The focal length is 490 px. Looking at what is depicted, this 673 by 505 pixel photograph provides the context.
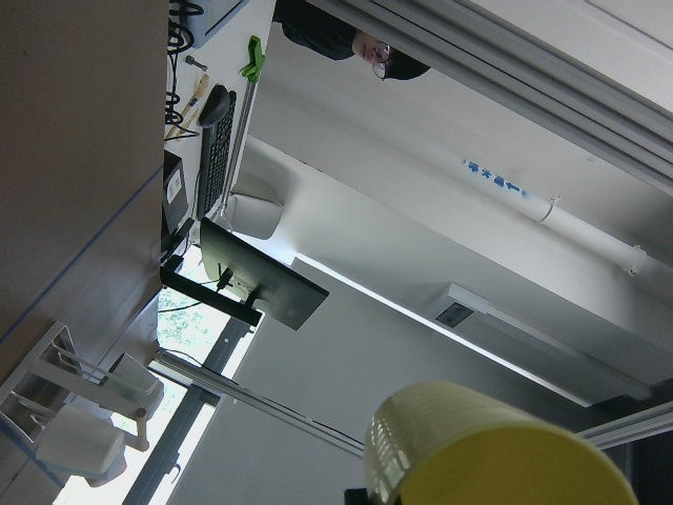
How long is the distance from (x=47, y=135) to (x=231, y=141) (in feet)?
3.364

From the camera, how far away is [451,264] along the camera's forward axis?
2.575 meters

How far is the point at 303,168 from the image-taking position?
243.7 centimetres

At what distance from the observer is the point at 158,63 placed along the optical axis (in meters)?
0.599

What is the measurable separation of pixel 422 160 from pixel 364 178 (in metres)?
0.349

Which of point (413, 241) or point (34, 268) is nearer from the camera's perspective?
point (34, 268)

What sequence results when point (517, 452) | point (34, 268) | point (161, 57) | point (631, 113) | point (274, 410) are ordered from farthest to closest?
point (274, 410) → point (161, 57) → point (34, 268) → point (631, 113) → point (517, 452)

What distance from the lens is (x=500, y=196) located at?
252.3 cm

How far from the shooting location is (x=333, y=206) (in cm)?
256.2

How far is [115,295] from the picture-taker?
855 mm

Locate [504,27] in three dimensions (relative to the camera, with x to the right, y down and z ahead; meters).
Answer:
(0.150, -0.203, 0.437)

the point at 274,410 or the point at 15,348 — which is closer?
the point at 15,348

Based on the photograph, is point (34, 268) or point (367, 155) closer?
point (34, 268)

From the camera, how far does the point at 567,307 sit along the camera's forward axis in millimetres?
2519

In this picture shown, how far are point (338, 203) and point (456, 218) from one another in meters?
0.615

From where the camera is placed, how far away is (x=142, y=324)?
1114 mm

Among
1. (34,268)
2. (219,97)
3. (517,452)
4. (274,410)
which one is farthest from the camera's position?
(274,410)

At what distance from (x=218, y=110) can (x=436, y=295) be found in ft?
6.417

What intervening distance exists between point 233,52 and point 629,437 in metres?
1.107

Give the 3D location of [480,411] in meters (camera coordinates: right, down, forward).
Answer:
(0.047, 0.051, 0.160)

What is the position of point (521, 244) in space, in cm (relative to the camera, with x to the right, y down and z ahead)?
(95.5, -5.6, 254.0)

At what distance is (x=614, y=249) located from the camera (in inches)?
100.35

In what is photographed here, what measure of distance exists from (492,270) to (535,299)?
0.288 meters
